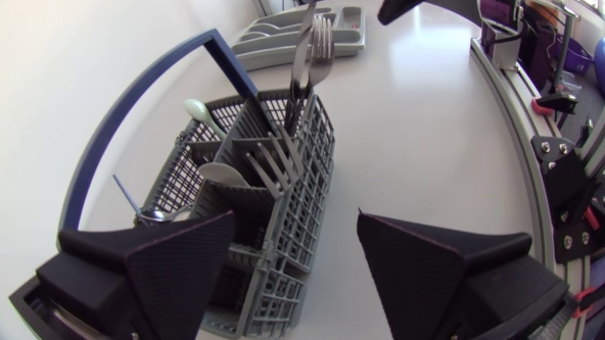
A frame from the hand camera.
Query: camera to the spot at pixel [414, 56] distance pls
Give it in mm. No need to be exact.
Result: 388
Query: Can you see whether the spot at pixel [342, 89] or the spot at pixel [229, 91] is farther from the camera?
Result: spot at pixel [229, 91]
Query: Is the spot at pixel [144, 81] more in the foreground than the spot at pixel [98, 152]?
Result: no
